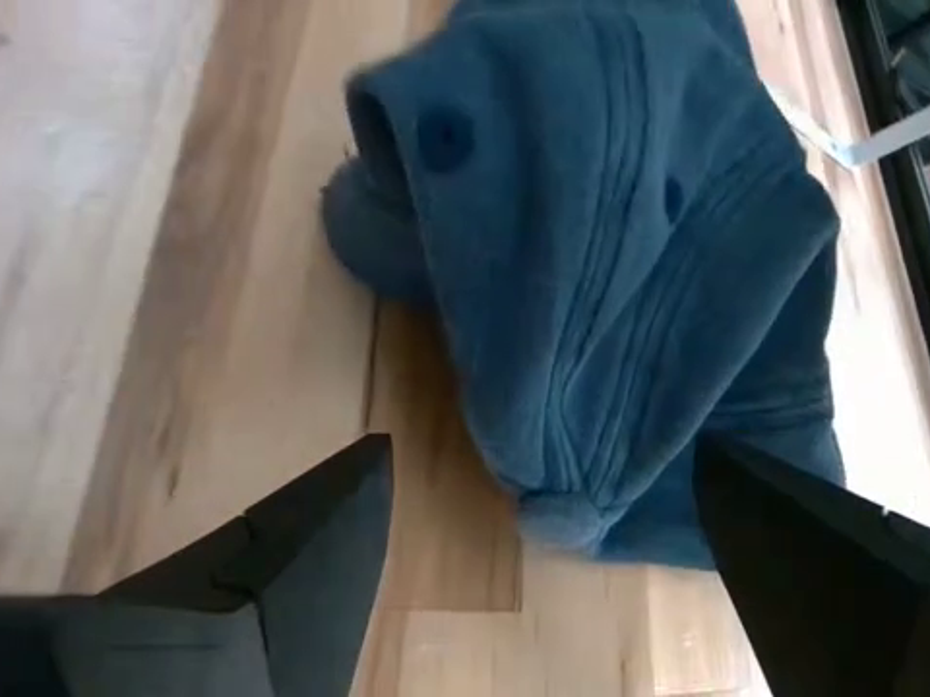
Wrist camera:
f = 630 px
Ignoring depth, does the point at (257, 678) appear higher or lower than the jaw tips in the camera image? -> In the camera image, the point at (257, 678) appears lower than the jaw tips.
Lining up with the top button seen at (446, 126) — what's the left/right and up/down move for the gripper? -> Move 1.8 cm left and 5.4 cm up.
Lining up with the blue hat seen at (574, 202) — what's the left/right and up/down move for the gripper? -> Move 0.3 cm right and 4.2 cm up.
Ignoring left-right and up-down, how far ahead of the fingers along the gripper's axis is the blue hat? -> That'd be 0.9 cm.
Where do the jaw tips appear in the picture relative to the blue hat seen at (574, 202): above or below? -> The jaw tips appear below the blue hat seen at (574, 202) in the picture.
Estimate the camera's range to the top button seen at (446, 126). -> Around 9.2 cm.
